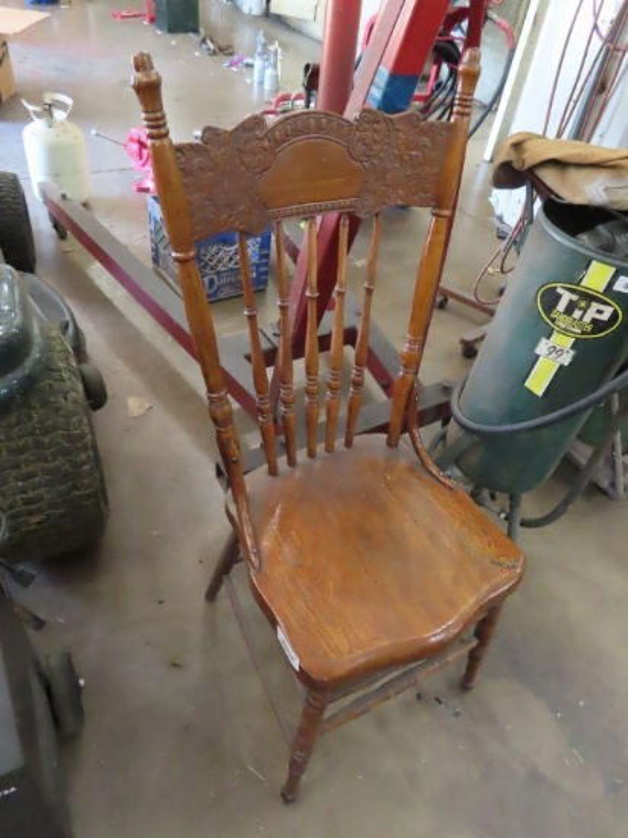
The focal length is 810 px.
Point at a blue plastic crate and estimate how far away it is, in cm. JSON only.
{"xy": [212, 258], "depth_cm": 216.8}
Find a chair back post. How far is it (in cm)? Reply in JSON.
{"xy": [192, 281], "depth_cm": 111.5}
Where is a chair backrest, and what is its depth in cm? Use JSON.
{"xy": [302, 188], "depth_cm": 114.2}
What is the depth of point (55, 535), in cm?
144.8
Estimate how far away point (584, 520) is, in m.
1.83
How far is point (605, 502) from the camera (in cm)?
187.8
